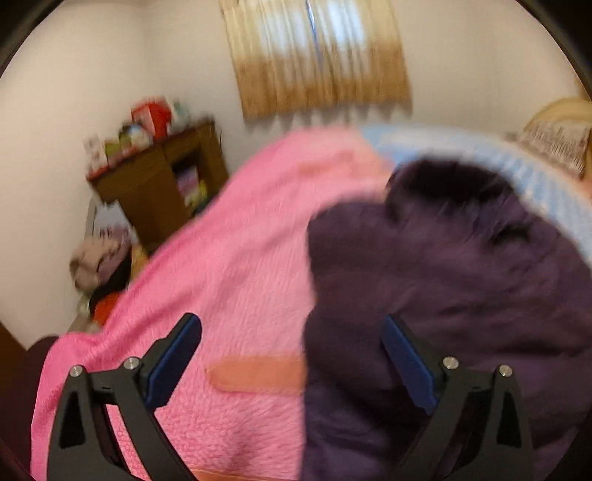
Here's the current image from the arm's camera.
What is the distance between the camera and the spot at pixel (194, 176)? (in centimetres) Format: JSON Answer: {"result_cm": 164.2}
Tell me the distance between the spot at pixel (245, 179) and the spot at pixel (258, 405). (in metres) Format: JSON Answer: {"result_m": 0.532}
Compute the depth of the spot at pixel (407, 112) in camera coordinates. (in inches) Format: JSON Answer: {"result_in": 57.8}
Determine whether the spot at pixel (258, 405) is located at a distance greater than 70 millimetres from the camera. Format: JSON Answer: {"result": true}
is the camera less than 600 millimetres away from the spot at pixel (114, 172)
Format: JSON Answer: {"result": false}
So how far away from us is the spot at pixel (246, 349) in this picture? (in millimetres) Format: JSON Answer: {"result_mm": 197}
